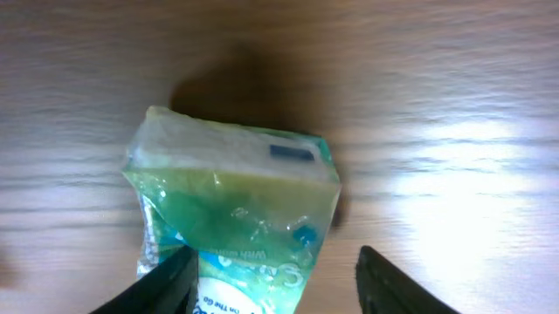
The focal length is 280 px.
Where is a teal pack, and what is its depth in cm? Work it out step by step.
Location: (236, 183)
Edge pixels: (141, 203), (324, 237)
Apparent size = sqrt((324 - 141)**2 + (237 - 203)**2) = 186 px
Actual size ~ 5.4 cm
Distance from the camera = focal length * actual size / apparent size = 280 * 5.4 / 186 = 8.1 cm
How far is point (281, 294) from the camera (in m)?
0.091
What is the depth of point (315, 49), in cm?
7.3
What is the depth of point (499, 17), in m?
0.067
